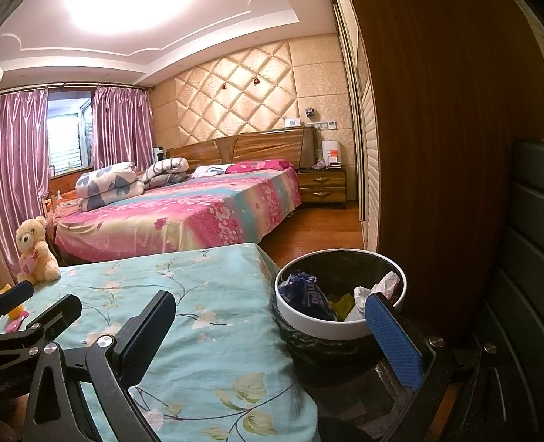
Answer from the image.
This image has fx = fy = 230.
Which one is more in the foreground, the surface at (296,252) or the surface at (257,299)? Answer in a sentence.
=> It's the surface at (257,299).
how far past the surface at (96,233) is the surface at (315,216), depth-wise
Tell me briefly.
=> Around 1.00 m deeper.
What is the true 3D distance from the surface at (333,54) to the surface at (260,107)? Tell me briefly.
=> Somewhere around 1.06 m.
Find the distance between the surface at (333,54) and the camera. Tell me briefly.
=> Maybe 1.98 m.
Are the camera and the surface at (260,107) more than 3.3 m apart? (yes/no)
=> No.
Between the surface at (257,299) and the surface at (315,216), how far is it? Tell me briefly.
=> Somewhere around 1.73 m.
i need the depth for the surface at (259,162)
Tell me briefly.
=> Looks like 2.09 m.
